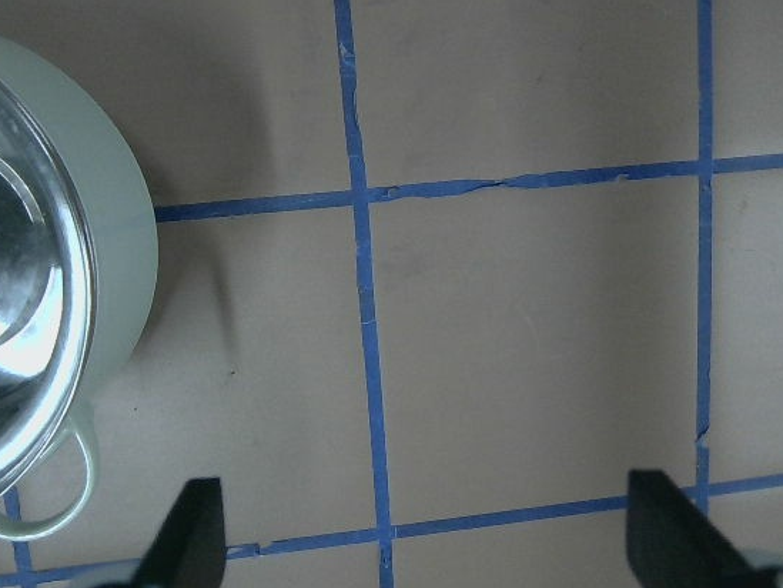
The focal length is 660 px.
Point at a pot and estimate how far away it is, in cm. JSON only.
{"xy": [36, 251], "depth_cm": 37.4}
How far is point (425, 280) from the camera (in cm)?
43.8
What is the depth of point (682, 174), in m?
0.444
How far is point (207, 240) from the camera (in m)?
0.420
